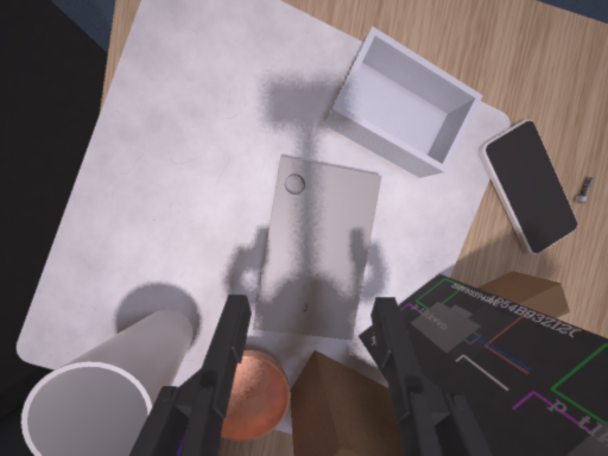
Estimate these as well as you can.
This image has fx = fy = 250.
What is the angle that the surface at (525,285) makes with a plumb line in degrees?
0

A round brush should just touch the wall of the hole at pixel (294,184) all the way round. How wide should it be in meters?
0.020

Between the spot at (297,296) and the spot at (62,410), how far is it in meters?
0.186

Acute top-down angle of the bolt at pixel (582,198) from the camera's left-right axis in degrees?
68

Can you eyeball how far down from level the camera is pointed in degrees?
83

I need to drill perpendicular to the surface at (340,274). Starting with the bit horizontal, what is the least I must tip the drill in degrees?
90

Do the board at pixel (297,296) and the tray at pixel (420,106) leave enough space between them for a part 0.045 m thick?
no

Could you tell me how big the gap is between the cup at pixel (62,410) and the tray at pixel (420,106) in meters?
0.241

